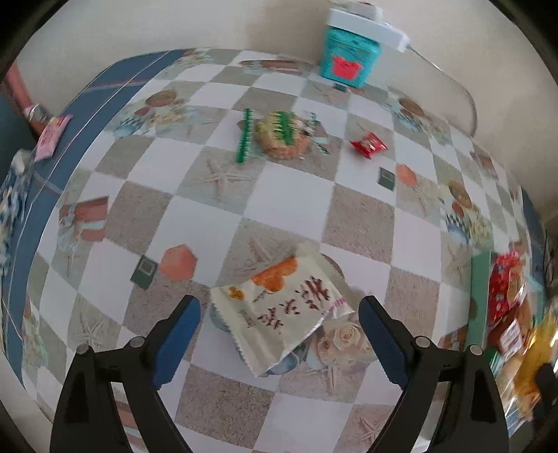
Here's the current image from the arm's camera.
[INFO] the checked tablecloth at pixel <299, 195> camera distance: 183 mm
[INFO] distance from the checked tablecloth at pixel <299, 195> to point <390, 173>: 111 mm
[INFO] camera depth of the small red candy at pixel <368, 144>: 192 mm
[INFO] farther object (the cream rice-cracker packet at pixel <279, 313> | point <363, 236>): Point <363, 236>
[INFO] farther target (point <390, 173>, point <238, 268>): Point <390, 173>
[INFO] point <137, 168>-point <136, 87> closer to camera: Point <137, 168>
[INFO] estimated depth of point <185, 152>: 190 mm
